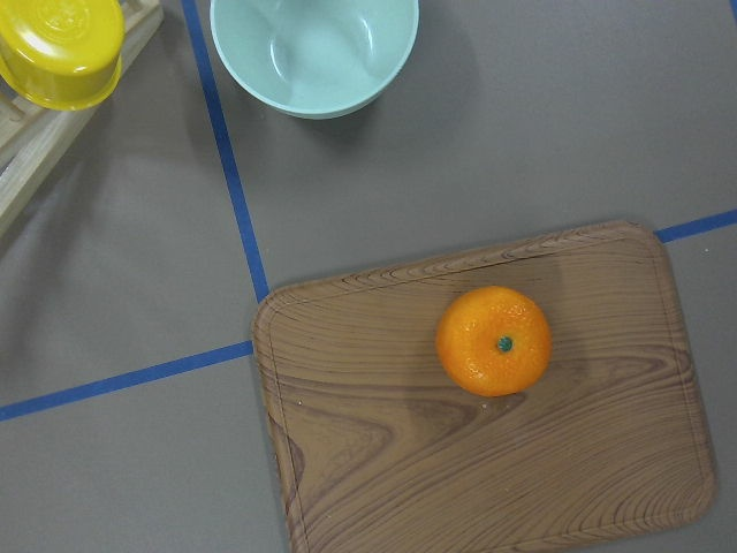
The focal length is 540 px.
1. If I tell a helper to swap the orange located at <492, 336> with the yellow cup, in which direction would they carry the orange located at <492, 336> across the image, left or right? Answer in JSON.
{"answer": "left"}
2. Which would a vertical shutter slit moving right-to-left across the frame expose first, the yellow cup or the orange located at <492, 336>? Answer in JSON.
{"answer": "the orange"}
